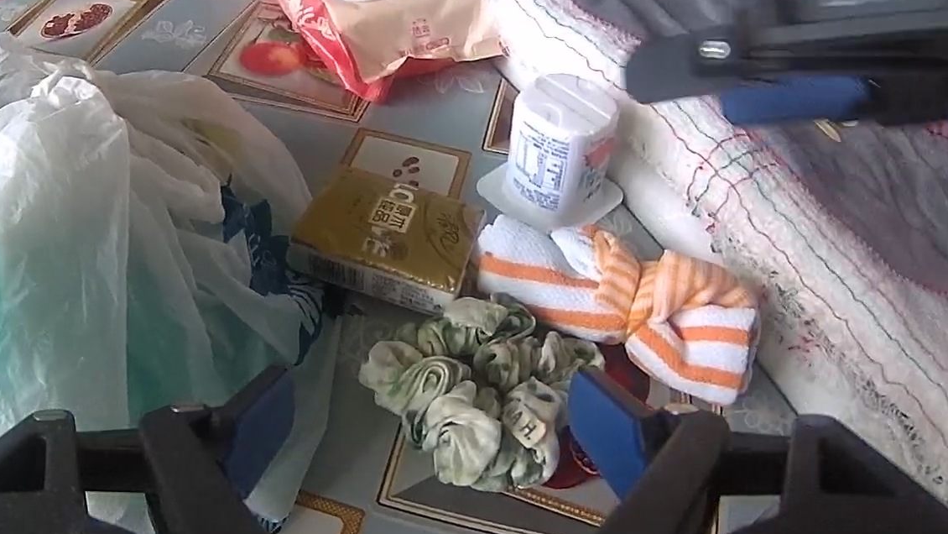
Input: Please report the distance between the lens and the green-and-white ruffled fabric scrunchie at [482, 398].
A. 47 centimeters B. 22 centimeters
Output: B
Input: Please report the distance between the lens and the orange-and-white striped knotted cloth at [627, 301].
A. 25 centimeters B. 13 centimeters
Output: A
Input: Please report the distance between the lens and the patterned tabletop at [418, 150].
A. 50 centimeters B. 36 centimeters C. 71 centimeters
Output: B
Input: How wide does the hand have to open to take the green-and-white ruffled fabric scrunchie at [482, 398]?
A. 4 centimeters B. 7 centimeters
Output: B
